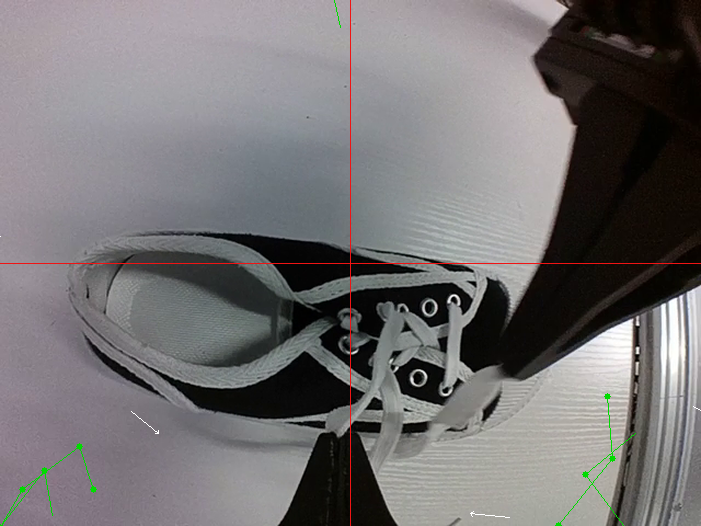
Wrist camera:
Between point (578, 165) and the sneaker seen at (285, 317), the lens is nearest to point (578, 165).
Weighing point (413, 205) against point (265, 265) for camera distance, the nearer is point (265, 265).
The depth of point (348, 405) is fourteen centimetres.
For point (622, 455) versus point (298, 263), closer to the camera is point (298, 263).
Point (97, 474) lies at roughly fifteen centimetres from the camera.
